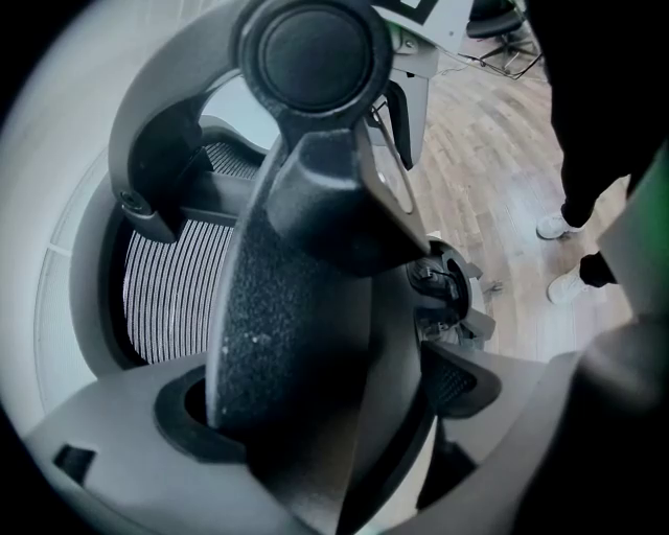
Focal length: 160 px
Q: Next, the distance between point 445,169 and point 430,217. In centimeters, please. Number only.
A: 40.9
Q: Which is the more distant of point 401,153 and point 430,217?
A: point 430,217
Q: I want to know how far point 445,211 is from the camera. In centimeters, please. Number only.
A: 88.6
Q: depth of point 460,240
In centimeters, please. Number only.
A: 78.0
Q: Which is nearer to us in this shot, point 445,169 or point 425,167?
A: point 445,169
